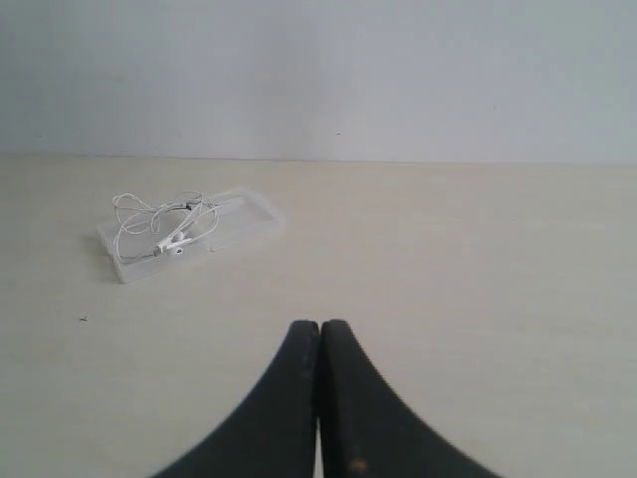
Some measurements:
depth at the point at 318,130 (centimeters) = 72
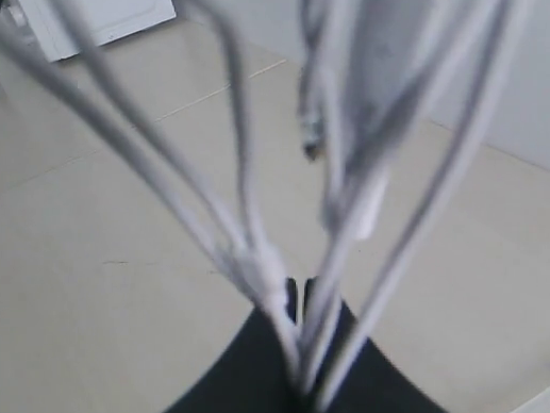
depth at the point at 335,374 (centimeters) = 8
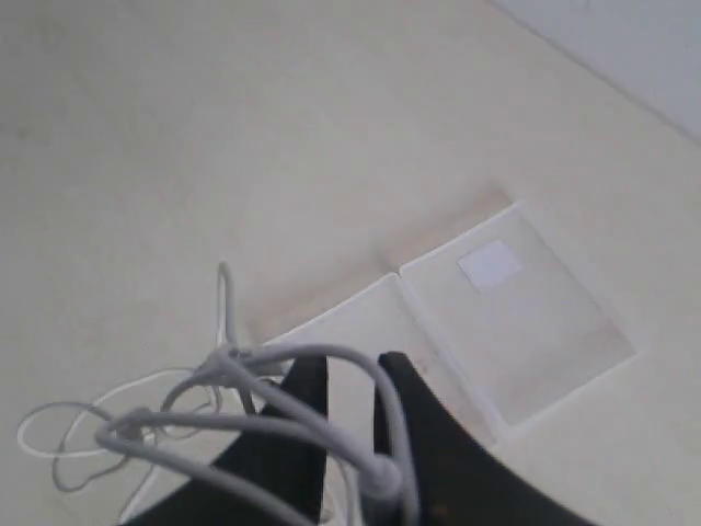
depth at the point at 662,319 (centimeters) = 32
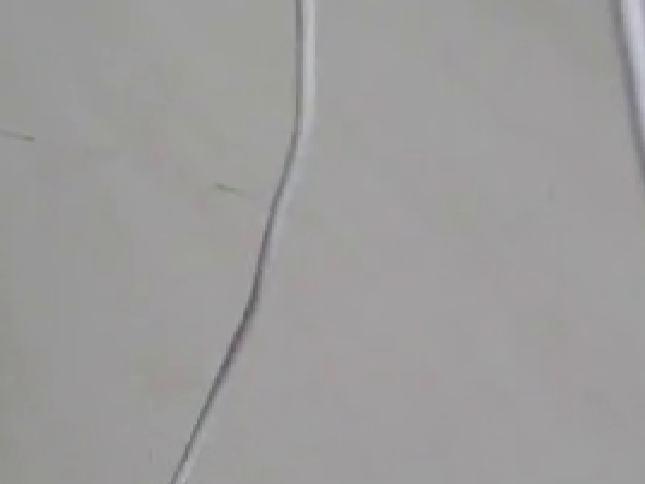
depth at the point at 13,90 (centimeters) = 65
